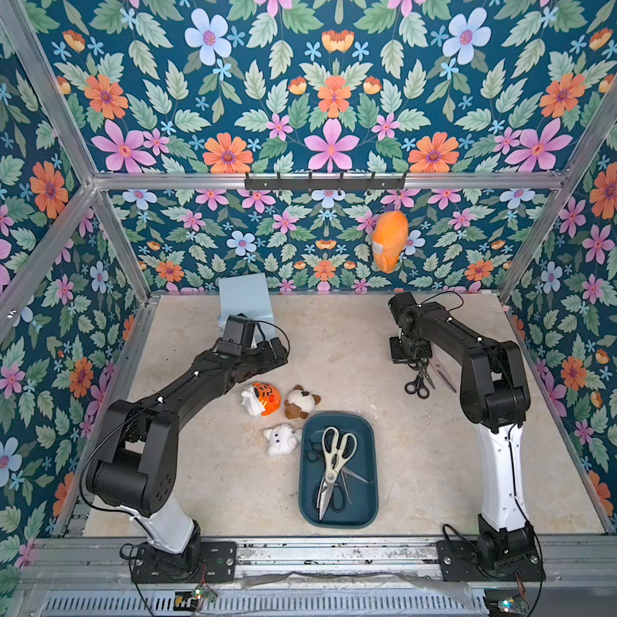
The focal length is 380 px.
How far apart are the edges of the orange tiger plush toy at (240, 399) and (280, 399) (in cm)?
9.9
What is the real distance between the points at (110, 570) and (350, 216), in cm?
99.3
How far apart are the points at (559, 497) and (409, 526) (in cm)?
35.2
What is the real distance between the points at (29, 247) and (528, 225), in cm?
124.8
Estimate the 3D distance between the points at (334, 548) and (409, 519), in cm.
17.3
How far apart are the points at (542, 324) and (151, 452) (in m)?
1.075
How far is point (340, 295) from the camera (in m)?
1.250
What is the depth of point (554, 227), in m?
1.030
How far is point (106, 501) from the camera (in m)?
0.485
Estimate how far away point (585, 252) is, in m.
0.918
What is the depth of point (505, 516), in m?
0.644
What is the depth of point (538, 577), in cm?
73.1
